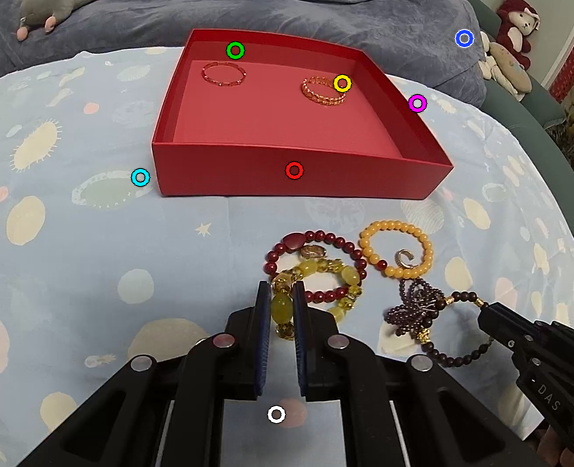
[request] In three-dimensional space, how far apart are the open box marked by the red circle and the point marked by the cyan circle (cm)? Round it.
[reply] The straight-line distance between the open box marked by the red circle and the point marked by the cyan circle is 12cm.
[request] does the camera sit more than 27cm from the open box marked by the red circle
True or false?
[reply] false
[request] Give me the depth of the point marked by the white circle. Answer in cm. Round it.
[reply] Along the camera's viewing axis, the point marked by the white circle is 13cm out.
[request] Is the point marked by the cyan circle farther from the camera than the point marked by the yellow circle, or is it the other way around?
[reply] Of the point marked by the cyan circle and the point marked by the yellow circle, the more distant from the viewpoint is the point marked by the yellow circle.
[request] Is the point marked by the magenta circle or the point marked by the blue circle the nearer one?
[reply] Depth-wise, of the point marked by the magenta circle and the point marked by the blue circle, the nearer is the point marked by the magenta circle.
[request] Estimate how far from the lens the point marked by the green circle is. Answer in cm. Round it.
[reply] From where the picture was taken, the point marked by the green circle is about 29cm away.
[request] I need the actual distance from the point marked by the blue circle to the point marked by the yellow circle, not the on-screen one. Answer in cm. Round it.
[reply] The actual distance between the point marked by the blue circle and the point marked by the yellow circle is close to 120cm.
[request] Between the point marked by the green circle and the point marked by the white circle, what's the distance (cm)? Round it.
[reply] Measured in 3D, the distance from the point marked by the green circle to the point marked by the white circle is 39cm.
